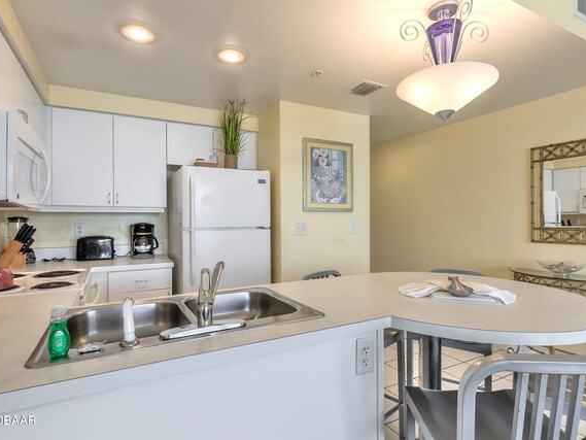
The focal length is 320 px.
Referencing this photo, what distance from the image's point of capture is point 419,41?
1.90 m

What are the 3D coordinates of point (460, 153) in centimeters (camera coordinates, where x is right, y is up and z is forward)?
(179, 72, 347)

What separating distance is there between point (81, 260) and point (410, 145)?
3806mm

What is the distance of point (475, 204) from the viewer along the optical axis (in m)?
3.34

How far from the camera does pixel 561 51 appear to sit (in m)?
2.03

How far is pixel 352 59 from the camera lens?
2.11 metres

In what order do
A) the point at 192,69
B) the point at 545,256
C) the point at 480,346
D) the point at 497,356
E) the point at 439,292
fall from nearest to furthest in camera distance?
1. the point at 497,356
2. the point at 439,292
3. the point at 480,346
4. the point at 192,69
5. the point at 545,256

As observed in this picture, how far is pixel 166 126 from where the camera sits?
9.35ft

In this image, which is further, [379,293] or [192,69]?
[192,69]

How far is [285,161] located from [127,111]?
1.42m

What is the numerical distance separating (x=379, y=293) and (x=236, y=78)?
185 cm

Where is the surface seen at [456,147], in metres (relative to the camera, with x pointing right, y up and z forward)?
(1.77, 0.78, 3.51)

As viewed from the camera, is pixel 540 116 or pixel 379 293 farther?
pixel 540 116

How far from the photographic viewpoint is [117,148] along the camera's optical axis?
8.76 ft

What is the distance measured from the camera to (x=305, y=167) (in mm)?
2923

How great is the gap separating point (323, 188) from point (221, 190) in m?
0.99

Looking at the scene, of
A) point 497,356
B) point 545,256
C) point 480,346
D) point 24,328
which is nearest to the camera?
point 497,356

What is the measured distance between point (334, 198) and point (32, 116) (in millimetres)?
2399

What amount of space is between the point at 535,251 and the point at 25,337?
350cm

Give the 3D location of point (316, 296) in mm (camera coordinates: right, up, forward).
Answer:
(104, -340, 1422)

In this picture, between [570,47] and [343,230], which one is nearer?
[570,47]

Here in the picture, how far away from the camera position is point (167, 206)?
3.06 meters

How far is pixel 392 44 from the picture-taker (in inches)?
76.1
